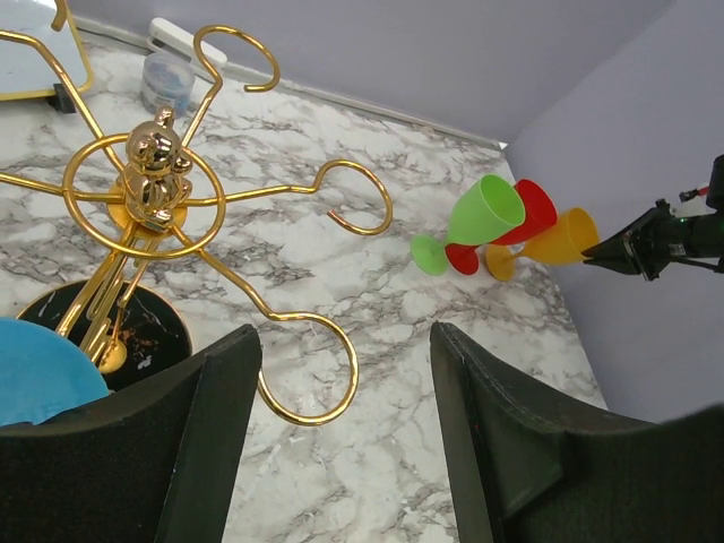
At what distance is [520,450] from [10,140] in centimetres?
58.0

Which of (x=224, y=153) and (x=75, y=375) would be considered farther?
(x=224, y=153)

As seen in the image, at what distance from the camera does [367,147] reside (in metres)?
0.763

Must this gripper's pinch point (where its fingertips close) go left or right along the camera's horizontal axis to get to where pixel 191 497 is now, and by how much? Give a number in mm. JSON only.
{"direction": "left", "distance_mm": 28}

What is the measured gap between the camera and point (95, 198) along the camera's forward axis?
0.191 metres

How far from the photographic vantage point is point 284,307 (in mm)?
545

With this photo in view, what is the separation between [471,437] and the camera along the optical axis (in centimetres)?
9.7

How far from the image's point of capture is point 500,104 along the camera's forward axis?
0.921 meters

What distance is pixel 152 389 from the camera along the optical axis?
0.089m

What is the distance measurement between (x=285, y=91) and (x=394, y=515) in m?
0.634

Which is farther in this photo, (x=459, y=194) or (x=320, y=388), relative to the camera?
(x=459, y=194)

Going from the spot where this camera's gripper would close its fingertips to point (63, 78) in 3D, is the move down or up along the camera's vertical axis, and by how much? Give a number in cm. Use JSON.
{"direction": "up", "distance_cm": 10.5}

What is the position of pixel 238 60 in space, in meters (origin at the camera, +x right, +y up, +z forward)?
(-0.198, 0.335, 0.680)

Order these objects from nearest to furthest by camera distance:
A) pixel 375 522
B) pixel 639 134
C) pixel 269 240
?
1. pixel 375 522
2. pixel 269 240
3. pixel 639 134

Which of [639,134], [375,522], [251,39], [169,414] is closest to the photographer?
[169,414]

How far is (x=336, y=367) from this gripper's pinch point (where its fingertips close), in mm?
410

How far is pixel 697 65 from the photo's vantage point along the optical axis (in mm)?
740

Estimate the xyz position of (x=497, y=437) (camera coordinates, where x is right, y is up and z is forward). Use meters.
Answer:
(0.023, -0.028, 0.079)

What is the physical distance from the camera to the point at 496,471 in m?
0.080

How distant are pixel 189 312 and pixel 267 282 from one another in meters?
0.103

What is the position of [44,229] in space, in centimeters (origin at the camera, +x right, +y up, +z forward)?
(-32.2, 4.8, 43.9)

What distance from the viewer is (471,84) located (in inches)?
33.29

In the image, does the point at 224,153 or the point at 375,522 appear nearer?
the point at 375,522

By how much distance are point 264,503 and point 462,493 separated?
1.296 ft

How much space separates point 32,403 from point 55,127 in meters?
0.477

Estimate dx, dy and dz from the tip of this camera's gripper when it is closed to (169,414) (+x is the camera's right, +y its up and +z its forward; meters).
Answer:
(-0.028, -0.006, -0.070)

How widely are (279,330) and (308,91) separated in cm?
43.6
